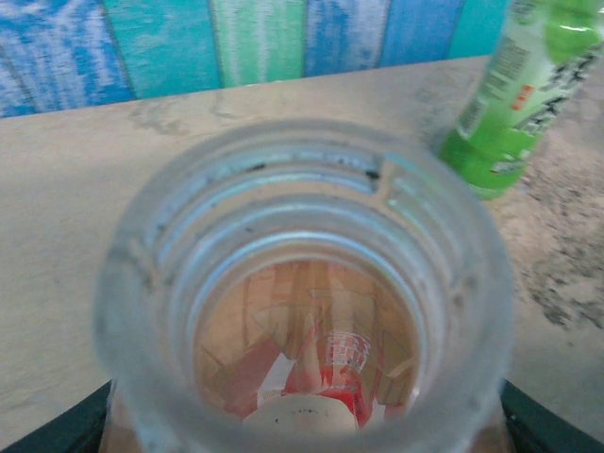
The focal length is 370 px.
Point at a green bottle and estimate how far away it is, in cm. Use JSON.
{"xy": [552, 40], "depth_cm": 20.5}
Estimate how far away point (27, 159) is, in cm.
31.9
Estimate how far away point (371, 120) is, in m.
0.374
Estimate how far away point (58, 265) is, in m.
0.260
